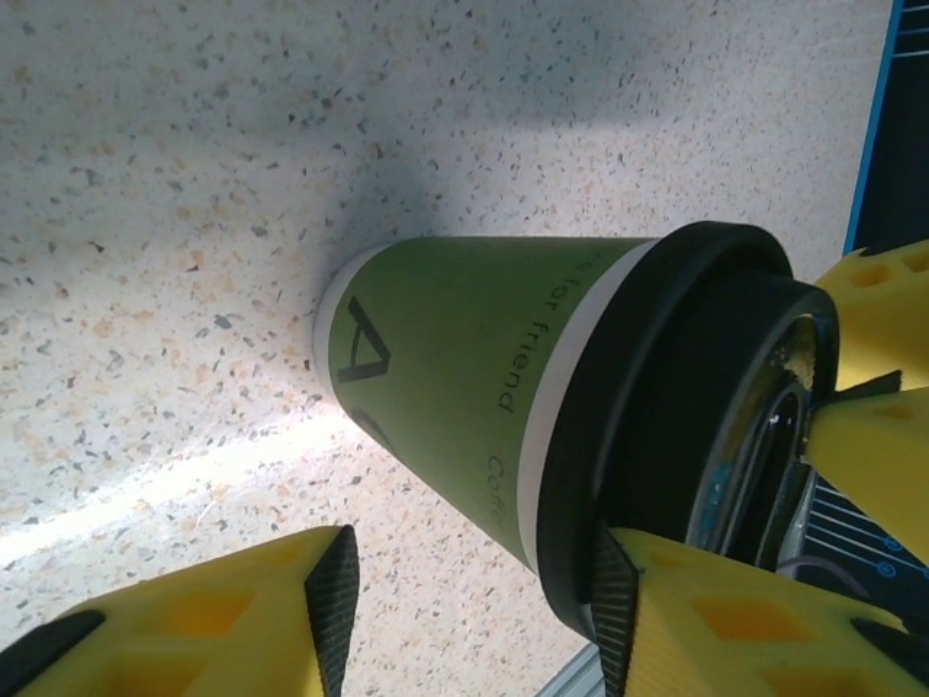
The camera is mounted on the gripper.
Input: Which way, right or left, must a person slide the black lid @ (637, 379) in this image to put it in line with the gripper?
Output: left
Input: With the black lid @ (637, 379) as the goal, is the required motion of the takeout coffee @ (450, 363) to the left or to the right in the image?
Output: right
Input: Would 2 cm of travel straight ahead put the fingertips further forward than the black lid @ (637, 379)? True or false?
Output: true
